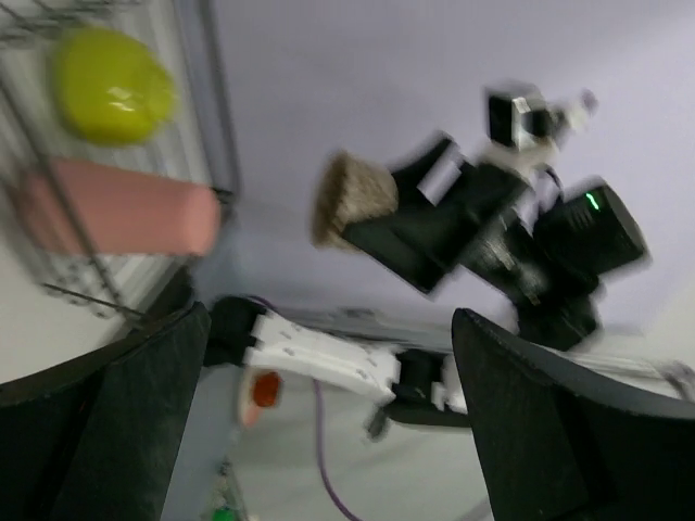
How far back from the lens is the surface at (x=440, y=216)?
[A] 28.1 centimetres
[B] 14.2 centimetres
[A]
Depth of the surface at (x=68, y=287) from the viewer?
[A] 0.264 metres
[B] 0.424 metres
[B]
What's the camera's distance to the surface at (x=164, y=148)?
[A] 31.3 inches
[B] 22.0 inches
[B]
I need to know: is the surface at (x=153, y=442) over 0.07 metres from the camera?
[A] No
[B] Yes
[B]
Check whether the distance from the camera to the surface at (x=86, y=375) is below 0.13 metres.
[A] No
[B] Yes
[B]
